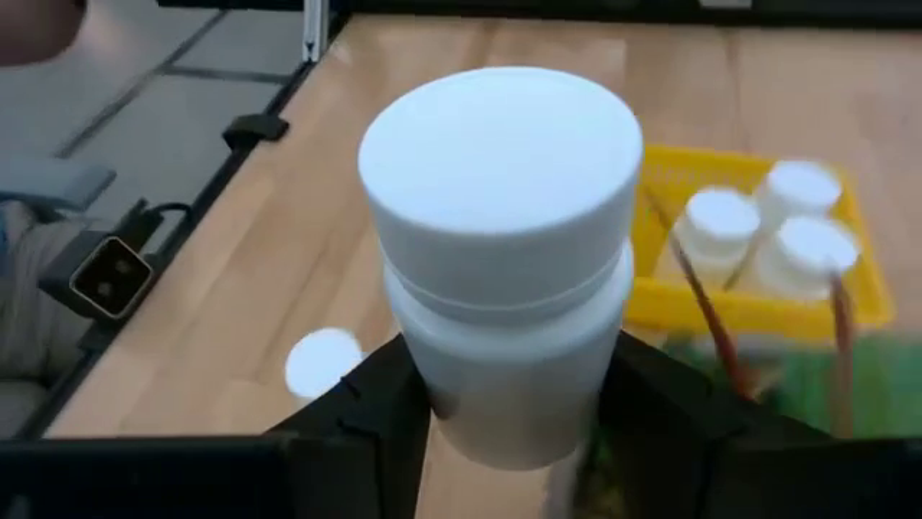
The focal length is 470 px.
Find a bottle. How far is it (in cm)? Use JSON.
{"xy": [500, 153], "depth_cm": 6.2}
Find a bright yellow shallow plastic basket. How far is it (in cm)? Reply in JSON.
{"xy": [680, 170], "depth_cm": 31.1}
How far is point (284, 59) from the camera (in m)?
2.113
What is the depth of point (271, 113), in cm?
45.4
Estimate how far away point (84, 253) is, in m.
0.292
